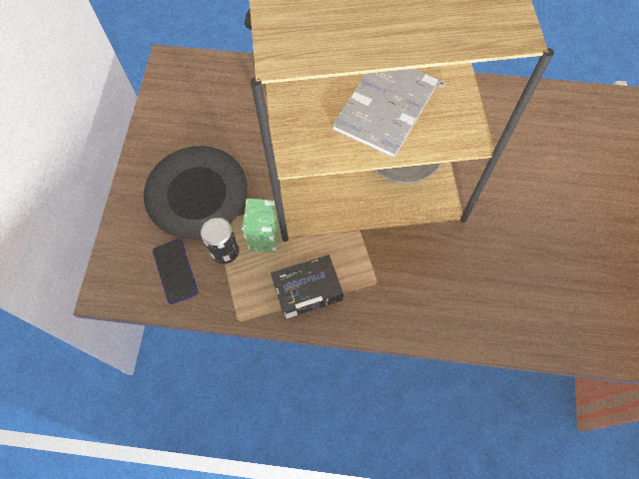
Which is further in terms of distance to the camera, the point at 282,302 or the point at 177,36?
the point at 177,36

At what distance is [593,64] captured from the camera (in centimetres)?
257.7

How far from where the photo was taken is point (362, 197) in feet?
4.56

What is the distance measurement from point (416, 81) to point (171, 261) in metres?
0.68

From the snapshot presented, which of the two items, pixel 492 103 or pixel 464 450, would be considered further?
pixel 464 450

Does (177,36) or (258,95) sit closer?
(258,95)

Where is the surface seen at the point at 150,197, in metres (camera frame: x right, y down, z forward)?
(-0.408, -0.102, 1.390)

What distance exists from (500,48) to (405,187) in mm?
583

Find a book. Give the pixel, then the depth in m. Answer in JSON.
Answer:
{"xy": [385, 108], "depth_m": 1.128}

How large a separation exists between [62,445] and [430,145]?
808 millimetres

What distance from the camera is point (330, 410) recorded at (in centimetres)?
202.2

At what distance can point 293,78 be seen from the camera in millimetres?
824

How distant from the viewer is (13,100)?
1.21 metres

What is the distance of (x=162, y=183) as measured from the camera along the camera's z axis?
140.9cm

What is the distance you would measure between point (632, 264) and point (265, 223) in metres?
0.84

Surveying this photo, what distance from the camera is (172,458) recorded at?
0.84 meters

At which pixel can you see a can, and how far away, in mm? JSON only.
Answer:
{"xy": [220, 239], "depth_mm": 1226}

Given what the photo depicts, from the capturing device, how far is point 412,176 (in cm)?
139.8

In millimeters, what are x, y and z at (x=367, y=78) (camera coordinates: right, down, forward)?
(97, -323, 1156)
